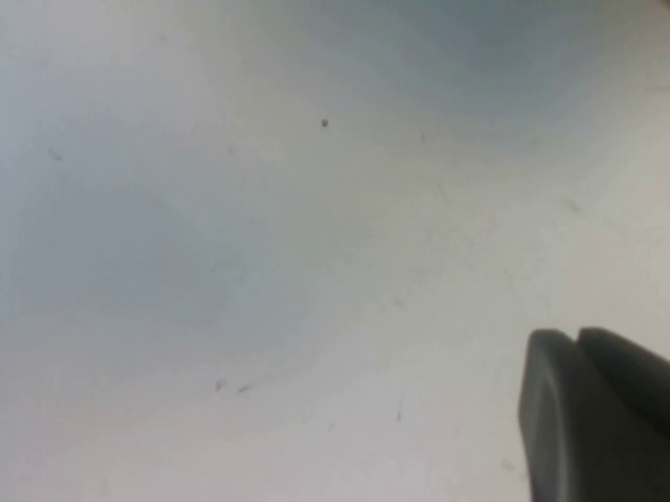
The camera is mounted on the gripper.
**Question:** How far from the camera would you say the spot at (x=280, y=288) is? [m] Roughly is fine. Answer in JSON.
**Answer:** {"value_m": 0.29}

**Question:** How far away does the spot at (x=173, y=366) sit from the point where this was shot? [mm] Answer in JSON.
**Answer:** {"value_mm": 289}

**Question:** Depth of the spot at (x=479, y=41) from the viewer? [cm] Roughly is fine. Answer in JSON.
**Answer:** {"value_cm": 31}

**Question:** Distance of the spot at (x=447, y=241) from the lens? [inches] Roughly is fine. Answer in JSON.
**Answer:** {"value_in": 12}

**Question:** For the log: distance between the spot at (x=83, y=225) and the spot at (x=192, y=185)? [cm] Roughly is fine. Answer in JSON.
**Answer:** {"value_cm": 6}

